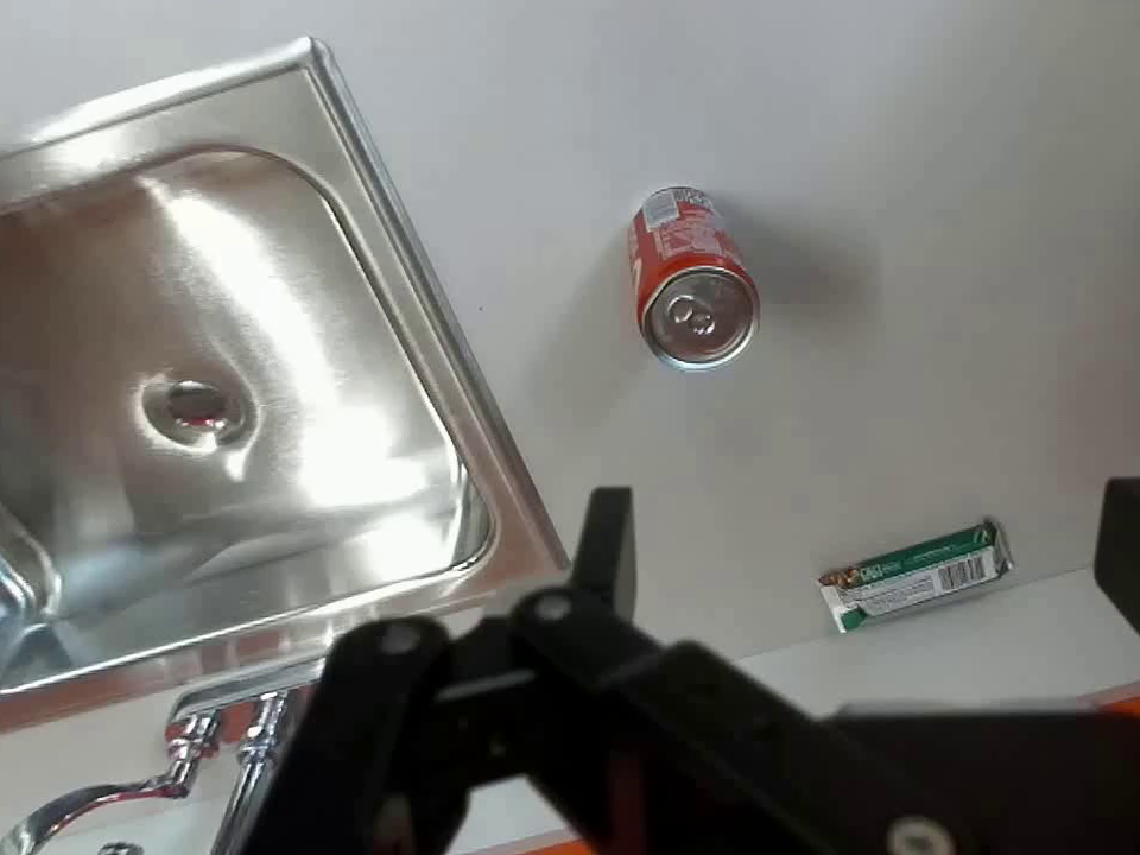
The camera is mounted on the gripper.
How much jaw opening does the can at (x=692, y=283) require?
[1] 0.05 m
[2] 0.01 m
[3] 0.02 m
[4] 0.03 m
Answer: 1
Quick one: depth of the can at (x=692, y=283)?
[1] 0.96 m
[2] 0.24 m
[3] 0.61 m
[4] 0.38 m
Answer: 4
